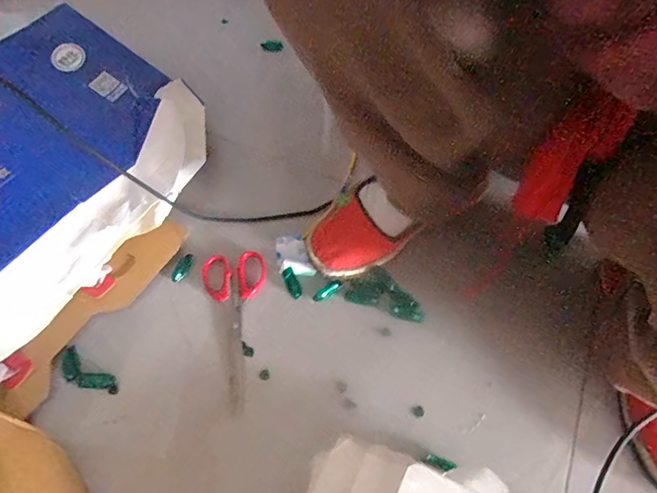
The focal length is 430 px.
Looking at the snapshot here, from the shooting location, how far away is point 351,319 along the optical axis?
17.72 inches

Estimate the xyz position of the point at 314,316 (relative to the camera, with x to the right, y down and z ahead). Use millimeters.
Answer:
(-15, 73, 452)

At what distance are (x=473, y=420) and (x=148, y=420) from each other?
302 mm

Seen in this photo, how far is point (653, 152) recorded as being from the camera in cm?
31.6

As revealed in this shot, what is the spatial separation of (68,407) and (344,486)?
0.266m

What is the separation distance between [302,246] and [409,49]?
0.230 meters

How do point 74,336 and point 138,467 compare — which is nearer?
point 138,467

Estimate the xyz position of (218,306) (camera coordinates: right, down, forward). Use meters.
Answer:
(-0.116, 0.063, 0.458)

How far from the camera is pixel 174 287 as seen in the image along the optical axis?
46.9 cm

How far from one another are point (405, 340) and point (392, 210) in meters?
0.135

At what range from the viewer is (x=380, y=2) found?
1.226 feet

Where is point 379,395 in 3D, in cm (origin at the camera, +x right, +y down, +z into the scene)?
(4.9, 14.3, 41.6)

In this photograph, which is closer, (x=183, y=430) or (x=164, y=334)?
(x=183, y=430)

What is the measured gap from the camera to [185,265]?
482mm

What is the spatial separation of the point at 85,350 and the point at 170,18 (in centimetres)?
74.8

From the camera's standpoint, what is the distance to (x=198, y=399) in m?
0.412

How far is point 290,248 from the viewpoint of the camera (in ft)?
1.625

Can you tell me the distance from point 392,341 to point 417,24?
0.977 feet

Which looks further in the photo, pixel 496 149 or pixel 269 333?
pixel 269 333

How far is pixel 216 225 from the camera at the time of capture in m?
0.512

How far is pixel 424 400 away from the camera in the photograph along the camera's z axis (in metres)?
0.413
